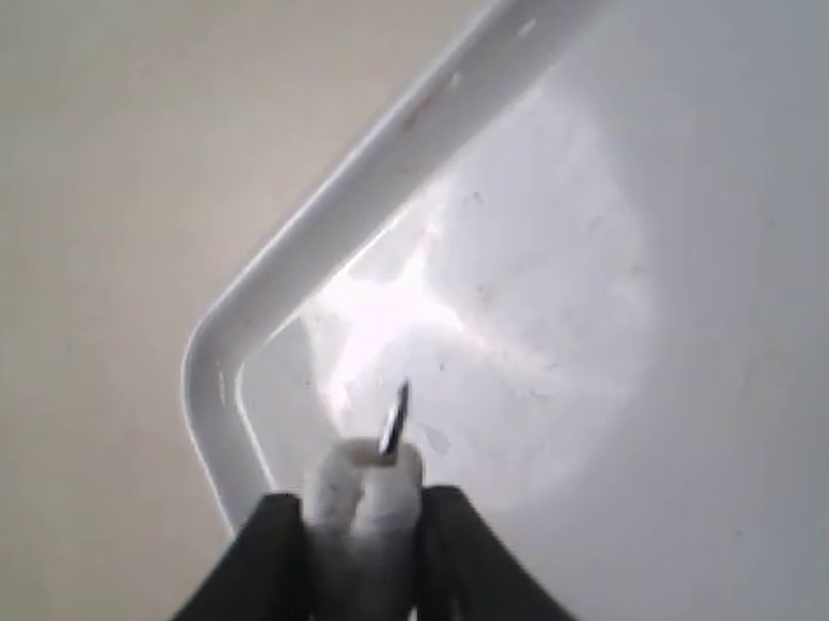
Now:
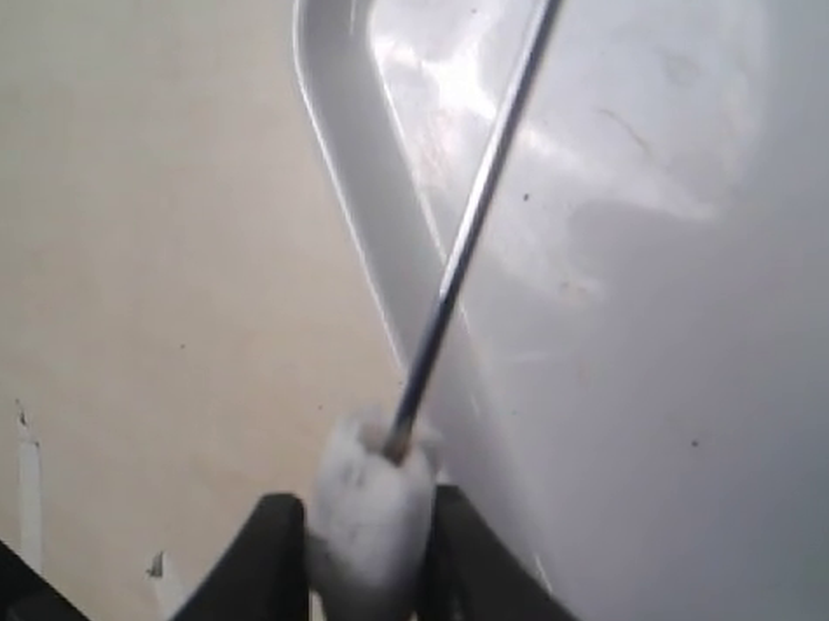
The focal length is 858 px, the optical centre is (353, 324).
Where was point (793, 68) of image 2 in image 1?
[501, 450]
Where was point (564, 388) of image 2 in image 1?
out of view
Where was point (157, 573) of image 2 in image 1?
out of view
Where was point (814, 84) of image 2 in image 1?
[515, 461]
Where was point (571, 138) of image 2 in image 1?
hidden
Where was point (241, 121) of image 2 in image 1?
[152, 456]
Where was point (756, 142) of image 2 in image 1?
[490, 498]
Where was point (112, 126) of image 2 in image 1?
[53, 453]
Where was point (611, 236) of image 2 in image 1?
hidden
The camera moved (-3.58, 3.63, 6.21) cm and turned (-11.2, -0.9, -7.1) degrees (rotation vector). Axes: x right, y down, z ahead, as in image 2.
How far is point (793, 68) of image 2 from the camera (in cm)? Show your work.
Match in image 1: (501, 450)
Lens distortion: small
Corrected for the turn = (501, 450) rotated by (11.2, 0.9, 7.1) degrees = (507, 300)
Parallax in x = 507 - 793 = -286 px
Pixels from centre = 507 - 353 = 154 px
Depth = (focal length · move right - pixels from centre · move ahead) / parallax = (858 · (-3.58) - 154 · 6.21) / (-286) = (-3071.64 - 956.34) / (-286) = -4027.98 / (-286) = 14.1 cm
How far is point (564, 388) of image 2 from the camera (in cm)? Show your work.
Match in image 1: out of view, so can't triangulate
Depth ≈ 18.3 cm
